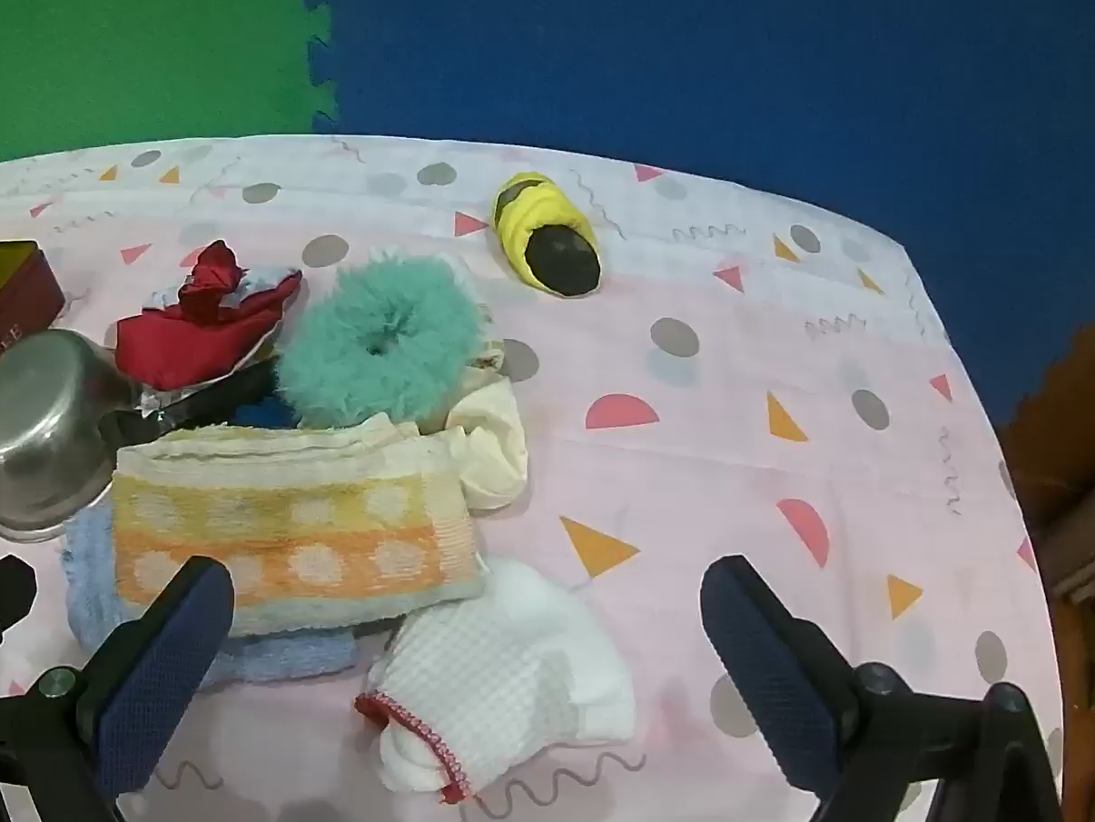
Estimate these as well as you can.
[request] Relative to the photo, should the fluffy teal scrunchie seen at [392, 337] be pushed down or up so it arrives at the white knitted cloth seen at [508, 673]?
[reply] down
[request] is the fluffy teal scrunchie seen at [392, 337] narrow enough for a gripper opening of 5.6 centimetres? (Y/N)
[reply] N
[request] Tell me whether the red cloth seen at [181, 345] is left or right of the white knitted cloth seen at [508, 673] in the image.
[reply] left
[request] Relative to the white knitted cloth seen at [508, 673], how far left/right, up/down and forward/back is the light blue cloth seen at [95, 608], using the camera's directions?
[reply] left: 14.8 centimetres; up: 1.4 centimetres; back: 0.7 centimetres
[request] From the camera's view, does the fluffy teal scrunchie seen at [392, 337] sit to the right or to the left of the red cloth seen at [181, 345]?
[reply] right
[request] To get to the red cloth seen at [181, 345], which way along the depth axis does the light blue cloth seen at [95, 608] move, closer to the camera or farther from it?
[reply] farther
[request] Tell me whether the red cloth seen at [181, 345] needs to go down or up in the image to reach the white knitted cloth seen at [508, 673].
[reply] down
